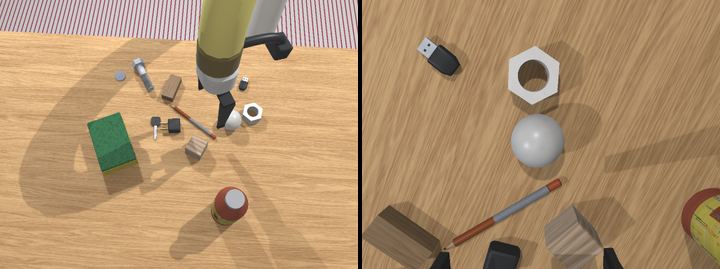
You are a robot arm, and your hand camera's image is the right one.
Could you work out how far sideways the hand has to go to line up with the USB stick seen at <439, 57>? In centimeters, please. Left by 7.2 centimeters.
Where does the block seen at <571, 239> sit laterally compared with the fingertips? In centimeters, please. Right by 3.3 centimeters.
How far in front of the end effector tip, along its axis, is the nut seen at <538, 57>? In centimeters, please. Roughly 8.0 centimeters.
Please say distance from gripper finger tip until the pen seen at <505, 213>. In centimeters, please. Roughly 9.9 centimeters.
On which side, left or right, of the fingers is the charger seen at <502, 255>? Left.
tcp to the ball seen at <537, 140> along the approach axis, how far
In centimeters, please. Roughly 5.9 centimeters.
